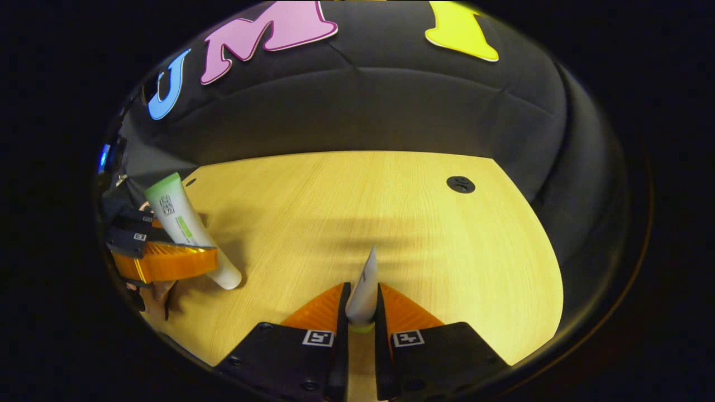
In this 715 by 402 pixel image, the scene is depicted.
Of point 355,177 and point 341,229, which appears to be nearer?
point 341,229

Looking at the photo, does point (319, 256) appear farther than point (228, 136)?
No

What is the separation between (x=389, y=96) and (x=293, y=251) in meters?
0.353

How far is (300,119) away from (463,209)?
0.389 metres

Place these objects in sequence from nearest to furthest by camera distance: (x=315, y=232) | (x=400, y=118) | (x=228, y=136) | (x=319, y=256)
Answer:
(x=319, y=256), (x=315, y=232), (x=400, y=118), (x=228, y=136)

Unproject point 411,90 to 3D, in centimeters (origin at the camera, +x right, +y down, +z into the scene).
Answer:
(10.2, -25.2, 26.2)

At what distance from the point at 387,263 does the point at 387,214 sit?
8.9cm

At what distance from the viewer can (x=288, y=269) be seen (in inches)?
8.14

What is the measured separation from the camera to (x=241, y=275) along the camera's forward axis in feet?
0.603

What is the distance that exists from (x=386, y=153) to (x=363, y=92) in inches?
6.80

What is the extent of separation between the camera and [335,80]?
25.8 centimetres

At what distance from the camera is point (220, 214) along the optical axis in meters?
0.307

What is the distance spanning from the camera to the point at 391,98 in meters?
0.284

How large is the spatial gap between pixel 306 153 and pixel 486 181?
17.41 inches

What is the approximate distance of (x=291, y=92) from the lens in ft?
0.919

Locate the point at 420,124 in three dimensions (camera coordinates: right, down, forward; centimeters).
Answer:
(13.1, -19.8, 32.6)

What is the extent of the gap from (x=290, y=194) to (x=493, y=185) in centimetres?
41.4

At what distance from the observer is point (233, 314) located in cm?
15.0

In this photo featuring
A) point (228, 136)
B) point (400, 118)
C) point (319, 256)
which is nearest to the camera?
point (319, 256)

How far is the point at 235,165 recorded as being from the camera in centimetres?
47.4

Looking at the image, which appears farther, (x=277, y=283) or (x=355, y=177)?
(x=355, y=177)

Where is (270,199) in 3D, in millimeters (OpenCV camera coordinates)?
(-178, -16, 324)

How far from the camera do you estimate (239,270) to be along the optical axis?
0.674ft
